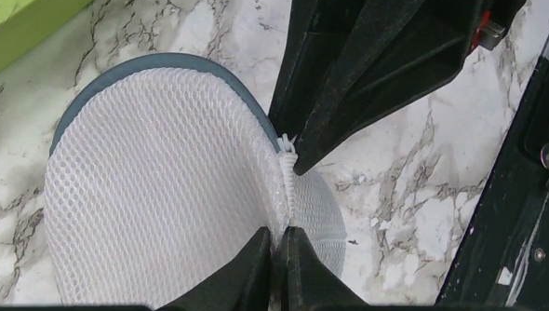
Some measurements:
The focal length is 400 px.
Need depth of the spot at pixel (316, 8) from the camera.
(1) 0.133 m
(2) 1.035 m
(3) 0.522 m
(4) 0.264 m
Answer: 1
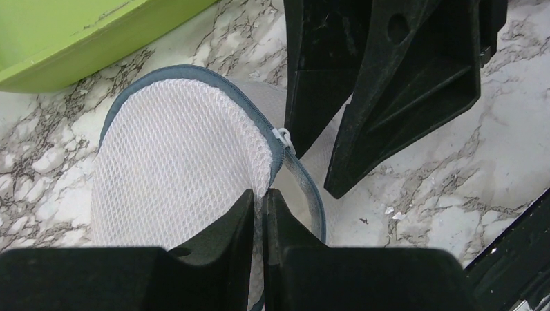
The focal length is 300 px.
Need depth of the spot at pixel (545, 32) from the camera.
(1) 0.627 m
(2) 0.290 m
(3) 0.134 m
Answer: 2
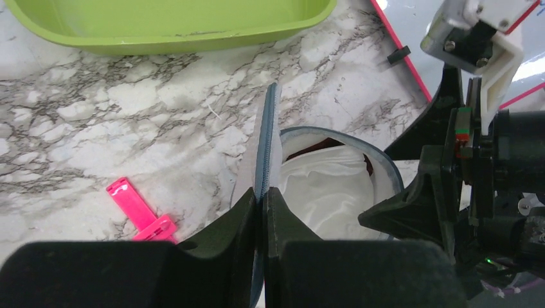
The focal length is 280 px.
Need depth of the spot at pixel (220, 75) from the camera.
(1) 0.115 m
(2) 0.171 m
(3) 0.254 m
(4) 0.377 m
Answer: 4
